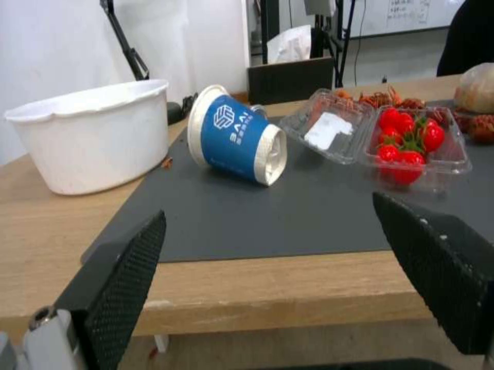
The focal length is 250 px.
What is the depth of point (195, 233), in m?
0.258
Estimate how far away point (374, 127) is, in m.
0.342
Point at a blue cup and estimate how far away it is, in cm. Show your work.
Position in the image: (237, 138)
Endpoints: (190, 113), (283, 170)
Apparent size = √((283 − 190)² + (170 − 113)²) = 109 px
Physical size ≈ 13.6 cm
Distance = focal length × physical size ÷ apparent size = 250 × 13.6 ÷ 109 = 31.2 cm
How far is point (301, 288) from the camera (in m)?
0.189
